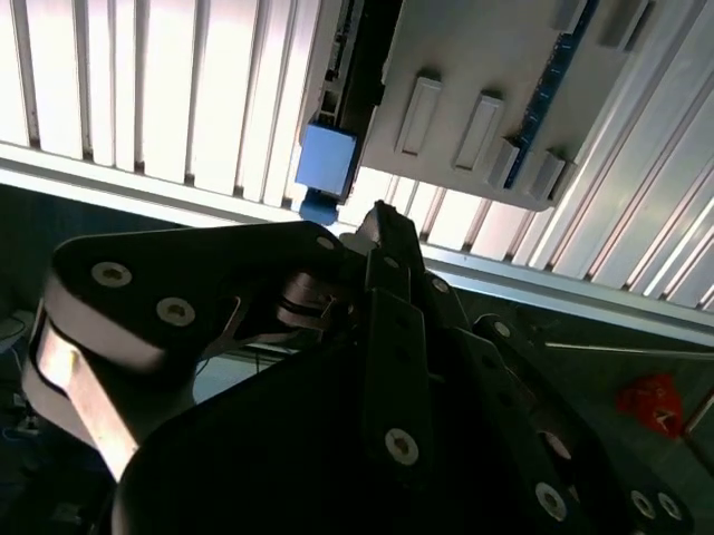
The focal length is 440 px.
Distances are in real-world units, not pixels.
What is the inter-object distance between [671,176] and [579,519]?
36.9 cm

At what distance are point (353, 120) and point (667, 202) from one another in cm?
31.3

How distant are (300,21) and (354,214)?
14.7cm

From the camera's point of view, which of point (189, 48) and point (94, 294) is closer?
point (94, 294)

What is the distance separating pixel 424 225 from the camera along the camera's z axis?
1.226 feet

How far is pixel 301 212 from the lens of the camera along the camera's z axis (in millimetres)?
192

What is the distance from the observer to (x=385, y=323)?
3.66 inches

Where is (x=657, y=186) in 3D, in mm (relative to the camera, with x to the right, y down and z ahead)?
(242, -62, 351)

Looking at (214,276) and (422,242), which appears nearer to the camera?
(214,276)

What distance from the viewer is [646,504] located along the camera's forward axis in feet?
0.276

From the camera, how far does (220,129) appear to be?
0.334 metres

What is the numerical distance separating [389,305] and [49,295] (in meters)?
0.065

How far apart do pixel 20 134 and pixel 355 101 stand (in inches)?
12.06

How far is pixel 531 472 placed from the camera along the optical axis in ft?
0.238

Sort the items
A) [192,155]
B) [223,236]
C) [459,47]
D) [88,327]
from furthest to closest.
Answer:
[192,155]
[459,47]
[223,236]
[88,327]

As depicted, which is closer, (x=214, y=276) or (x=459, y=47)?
(x=214, y=276)

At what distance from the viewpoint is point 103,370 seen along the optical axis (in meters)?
0.074

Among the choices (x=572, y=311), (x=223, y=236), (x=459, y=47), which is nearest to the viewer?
(x=223, y=236)

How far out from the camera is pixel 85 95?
32.3cm

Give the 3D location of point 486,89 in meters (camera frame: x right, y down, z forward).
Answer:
(0.091, -0.121, 0.306)

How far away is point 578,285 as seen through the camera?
40.2 centimetres

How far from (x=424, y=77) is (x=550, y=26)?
0.287ft

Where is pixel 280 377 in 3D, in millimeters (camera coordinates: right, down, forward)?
(-13, 20, 78)
